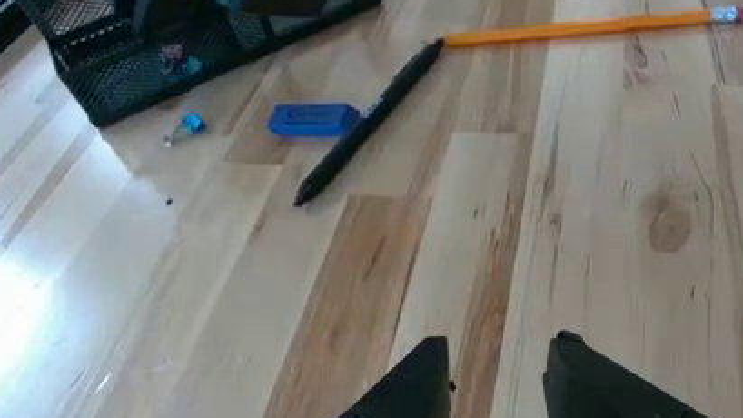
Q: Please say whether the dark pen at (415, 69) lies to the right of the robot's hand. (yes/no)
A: No.
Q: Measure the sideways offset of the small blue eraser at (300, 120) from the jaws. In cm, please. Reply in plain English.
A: In the left-right direction, the small blue eraser at (300, 120) is displaced from the claw by 9.5 cm to the left.
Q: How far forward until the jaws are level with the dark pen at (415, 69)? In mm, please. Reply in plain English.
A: Looking down the gripper's axis, the fingertips are behind the dark pen at (415, 69) by 259 mm.
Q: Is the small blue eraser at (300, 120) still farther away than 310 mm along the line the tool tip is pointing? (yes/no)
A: No.
